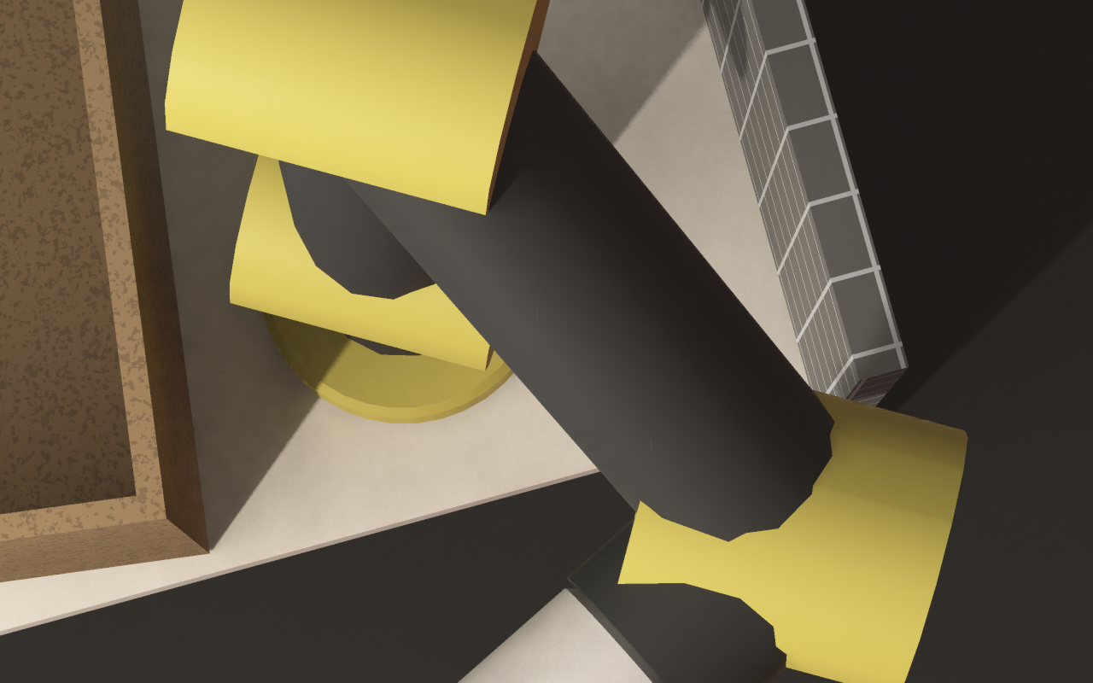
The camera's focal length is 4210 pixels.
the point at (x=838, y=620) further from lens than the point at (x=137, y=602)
no
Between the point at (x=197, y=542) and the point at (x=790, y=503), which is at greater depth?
the point at (x=197, y=542)
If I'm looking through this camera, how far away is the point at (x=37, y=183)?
approximately 185 cm
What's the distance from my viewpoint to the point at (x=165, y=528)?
approximately 167 cm
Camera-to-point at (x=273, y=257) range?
approximately 162 cm
